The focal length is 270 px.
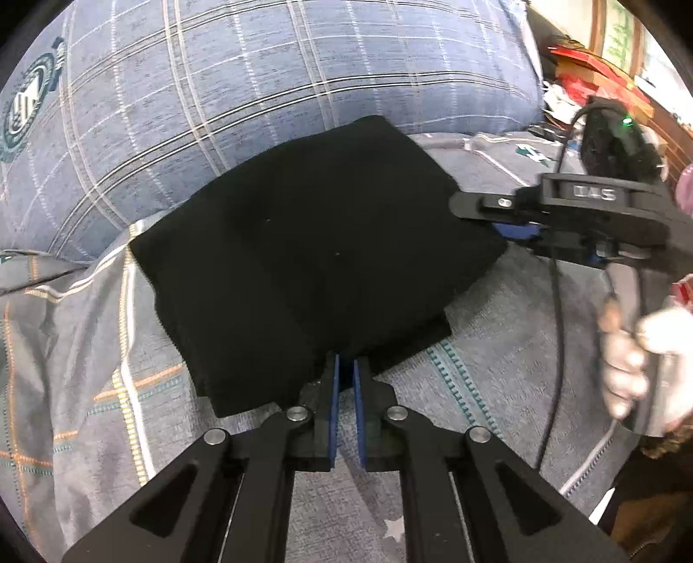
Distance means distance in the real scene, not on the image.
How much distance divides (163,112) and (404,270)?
0.998 ft

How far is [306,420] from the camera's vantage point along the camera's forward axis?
3.00 inches

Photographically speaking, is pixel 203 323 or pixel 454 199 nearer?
pixel 203 323

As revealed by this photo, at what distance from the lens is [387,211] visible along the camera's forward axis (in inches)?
5.90

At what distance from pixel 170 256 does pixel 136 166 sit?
210 millimetres

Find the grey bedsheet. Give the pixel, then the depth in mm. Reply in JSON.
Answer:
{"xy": [497, 355], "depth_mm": 140}

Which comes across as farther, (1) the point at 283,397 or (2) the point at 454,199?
(2) the point at 454,199

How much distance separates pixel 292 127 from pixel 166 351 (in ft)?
0.929

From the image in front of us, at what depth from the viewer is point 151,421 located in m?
0.122

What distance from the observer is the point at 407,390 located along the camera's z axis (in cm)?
13.3

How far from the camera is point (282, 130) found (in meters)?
0.279

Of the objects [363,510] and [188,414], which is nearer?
[363,510]

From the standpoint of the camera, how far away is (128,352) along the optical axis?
0.149 meters

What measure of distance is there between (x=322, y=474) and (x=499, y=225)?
197mm

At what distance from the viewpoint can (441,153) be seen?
0.999 feet

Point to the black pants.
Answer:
[312, 260]

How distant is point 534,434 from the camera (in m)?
0.112

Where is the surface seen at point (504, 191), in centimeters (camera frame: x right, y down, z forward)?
(17.5, -11.0, 23.9)

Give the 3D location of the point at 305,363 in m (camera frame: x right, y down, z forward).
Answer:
(-0.018, 0.033, 0.120)

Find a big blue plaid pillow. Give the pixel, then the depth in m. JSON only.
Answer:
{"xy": [260, 87], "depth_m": 0.231}
